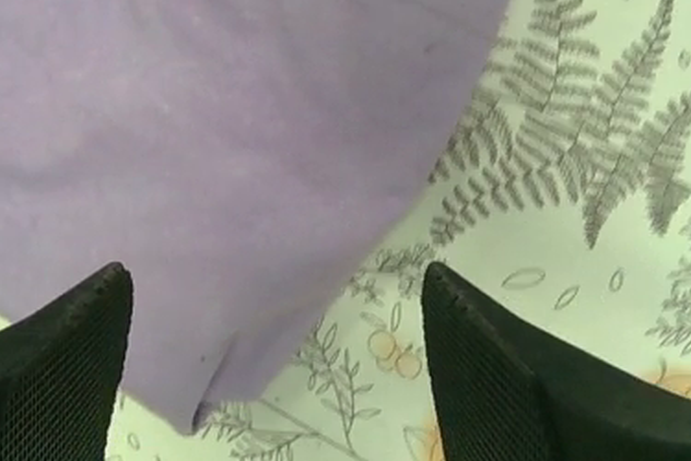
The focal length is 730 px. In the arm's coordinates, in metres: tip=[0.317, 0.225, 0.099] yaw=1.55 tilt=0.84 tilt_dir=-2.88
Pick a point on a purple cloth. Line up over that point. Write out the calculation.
Purple cloth: at (93, 2)
Where the gripper would land: (353, 230)
Offset right in the picture ≈ -0.093 m
Offset up in the picture ≈ 0.074 m
Picture right, in the arm's axes = (cos(yaw), sin(yaw)) = (cos(1.55), sin(1.55)) = (0.021, 1.000)
Picture up, in the arm's axes = (-sin(yaw), cos(yaw)) = (-1.000, 0.021)
Move = offset right * picture right + offset up * picture up = -0.093 * (0.021, 1.000) + 0.074 * (-1.000, 0.021) = (-0.076, -0.091) m
Goal = tip + move = (0.317, 0.225) + (-0.076, -0.091) = (0.241, 0.134) m
Distance to move = sqrt((-0.076)^2 + (-0.091)^2) = 0.119 m
Lined up before moving (within 0.02 m)? 0.119 >= 0.02, so no
